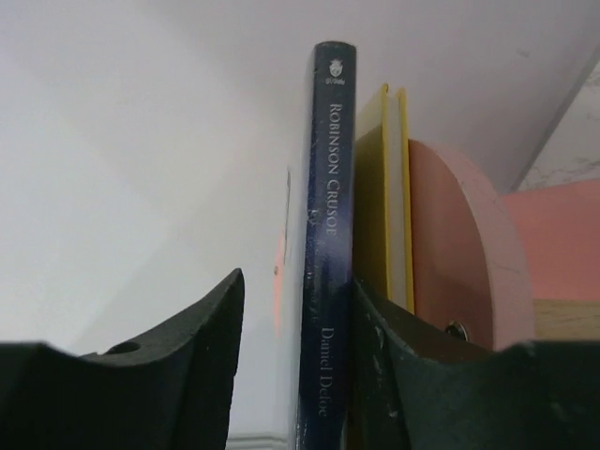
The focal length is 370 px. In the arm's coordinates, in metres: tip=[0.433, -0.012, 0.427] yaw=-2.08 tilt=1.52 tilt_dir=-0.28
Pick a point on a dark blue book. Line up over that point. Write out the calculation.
Dark blue book: at (330, 241)
Where the gripper would land: (394, 283)
Gap right in the image ≈ 0.032 m (measured parallel to the ground, though from here the point appears left of the landing spot)
Gap up in the image ≈ 0.003 m
Image right, in the arm's axes = (cos(yaw), sin(yaw)) = (cos(-2.08), sin(-2.08)) = (-0.487, -0.873)
Image up, in the arm's axes = (-sin(yaw), cos(yaw)) = (0.873, -0.487)
Move = gap right × image right + gap up × image up = 0.032 × (-0.487, -0.873) + 0.003 × (0.873, -0.487) = (-0.013, -0.029) m
Target = tip + move = (0.433, -0.012) + (-0.013, -0.029) = (0.420, -0.041) m
Distance to move = √((-0.013)² + (-0.029)²) = 0.032 m
Lined up before moving (within 0.02 m)? 0.032 ≥ 0.02, so no
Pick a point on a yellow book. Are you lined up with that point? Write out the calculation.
Yellow book: at (382, 258)
Where the gripper would land: (394, 283)
Gap right in the image ≈ 0.003 m
Gap up in the image ≈ 0.011 m
Image right, in the arm's axes = (cos(yaw), sin(yaw)) = (cos(-2.08), sin(-2.08)) = (-0.487, -0.873)
Image up, in the arm's axes = (-sin(yaw), cos(yaw)) = (0.873, -0.487)
Move = gap right × image right + gap up × image up = 0.003 × (-0.487, -0.873) + 0.011 × (0.873, -0.487) = (0.008, -0.008) m
Target = tip + move = (0.433, -0.012) + (0.008, -0.008) = (0.441, -0.020) m
Distance to move = √(0.008² + (-0.008)²) = 0.011 m
Lined up (within 0.02 m)? 0.011 < 0.02, so yes
